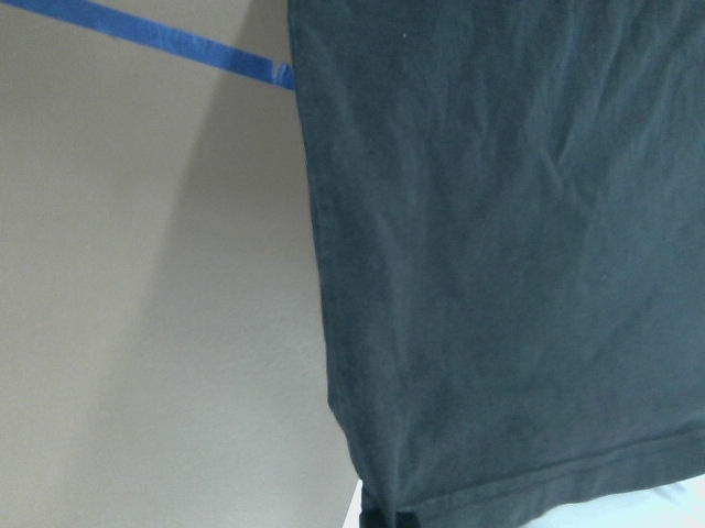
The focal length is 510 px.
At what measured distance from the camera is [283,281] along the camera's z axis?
27.7 cm

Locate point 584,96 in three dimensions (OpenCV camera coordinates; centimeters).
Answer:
(12.1, -9.0, 26.9)

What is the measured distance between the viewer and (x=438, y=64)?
23.5cm

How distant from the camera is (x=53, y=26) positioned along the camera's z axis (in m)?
0.200

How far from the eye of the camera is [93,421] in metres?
0.264

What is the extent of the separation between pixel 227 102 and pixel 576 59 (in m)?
0.177

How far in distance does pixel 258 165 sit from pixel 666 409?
11.88 inches

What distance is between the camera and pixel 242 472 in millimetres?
312

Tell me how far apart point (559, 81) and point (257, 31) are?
15.1 cm

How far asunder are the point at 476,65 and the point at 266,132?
0.344 feet

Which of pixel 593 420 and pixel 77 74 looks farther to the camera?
pixel 593 420

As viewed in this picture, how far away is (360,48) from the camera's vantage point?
0.222 meters

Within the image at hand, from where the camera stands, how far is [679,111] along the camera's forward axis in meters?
0.300

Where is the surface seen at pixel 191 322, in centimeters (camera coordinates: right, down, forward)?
(-8.4, 2.9, 26.5)

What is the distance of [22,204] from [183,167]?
6.8 cm

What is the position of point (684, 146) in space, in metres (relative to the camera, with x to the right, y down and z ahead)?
(0.199, -0.072, 0.306)

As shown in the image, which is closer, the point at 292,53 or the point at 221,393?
the point at 292,53

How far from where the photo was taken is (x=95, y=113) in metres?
0.216

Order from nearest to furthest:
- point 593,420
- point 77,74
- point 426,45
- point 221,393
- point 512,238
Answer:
1. point 77,74
2. point 426,45
3. point 512,238
4. point 221,393
5. point 593,420

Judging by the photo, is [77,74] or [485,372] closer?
[77,74]

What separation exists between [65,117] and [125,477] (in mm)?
193

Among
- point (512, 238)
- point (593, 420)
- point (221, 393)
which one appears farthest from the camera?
point (593, 420)

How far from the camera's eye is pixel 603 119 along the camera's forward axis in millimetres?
278
